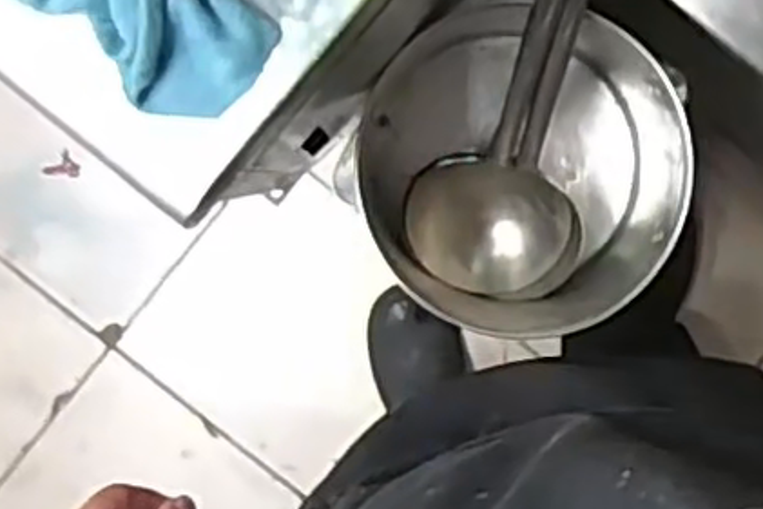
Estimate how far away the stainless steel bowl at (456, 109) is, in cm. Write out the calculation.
Opposite edges: (523, 0), (523, 341)
Real span ≈ 27.6 cm
Span in the image = 341 − 0 = 341 px
Focal length ≈ 1120 px
Distance from the camera = focal length × real span / span in the image = 1120 × 27.6 / 341 = 90.7 cm
